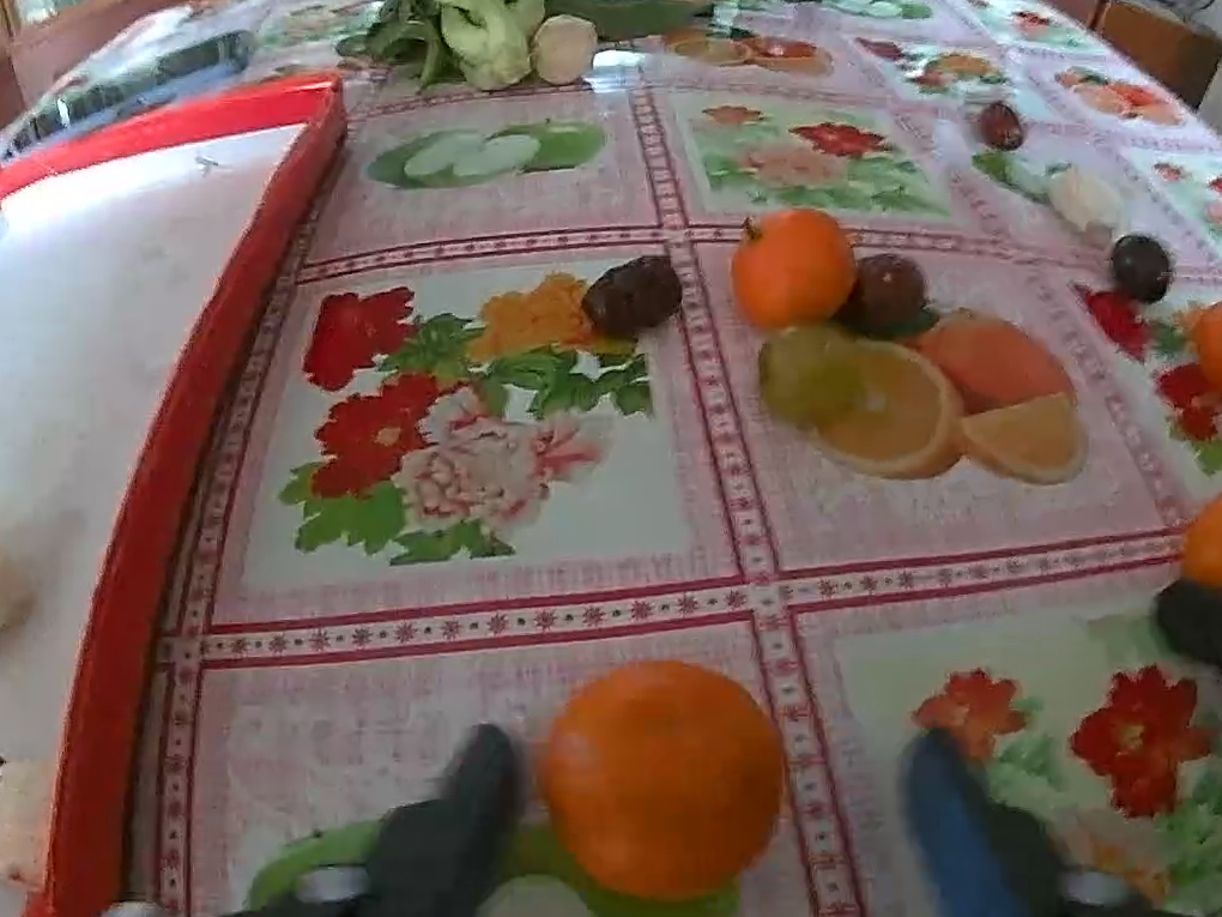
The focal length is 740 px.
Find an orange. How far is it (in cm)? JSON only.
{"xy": [658, 772], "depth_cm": 9.9}
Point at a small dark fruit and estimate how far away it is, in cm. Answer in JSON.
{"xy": [631, 296], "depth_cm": 17.4}
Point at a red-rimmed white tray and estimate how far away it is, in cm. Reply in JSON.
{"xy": [112, 318], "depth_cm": 17.1}
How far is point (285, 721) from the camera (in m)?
0.120
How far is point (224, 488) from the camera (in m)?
0.146
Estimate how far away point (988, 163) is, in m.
0.275
